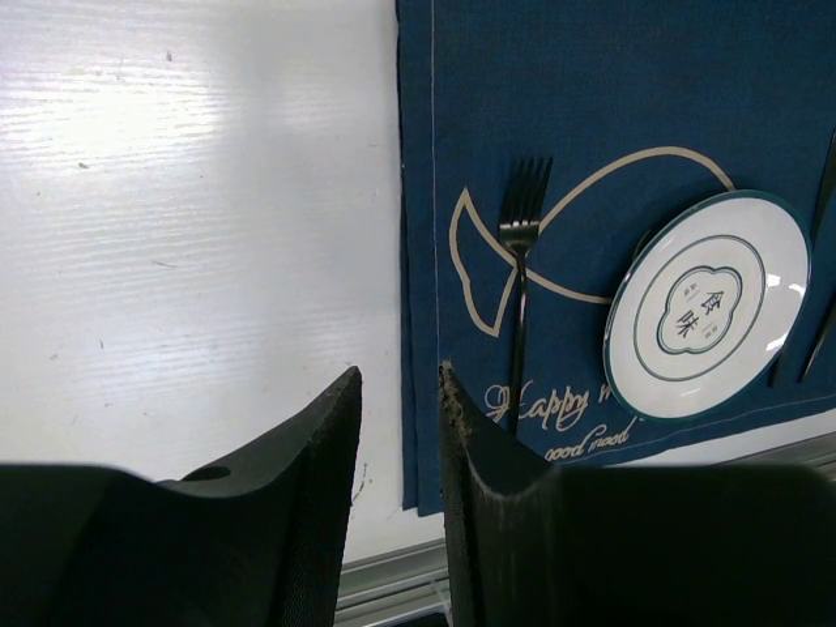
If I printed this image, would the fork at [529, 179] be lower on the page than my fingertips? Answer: Nope.
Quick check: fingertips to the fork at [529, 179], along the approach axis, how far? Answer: Still 0.173 m.
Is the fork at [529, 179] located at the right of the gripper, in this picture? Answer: yep
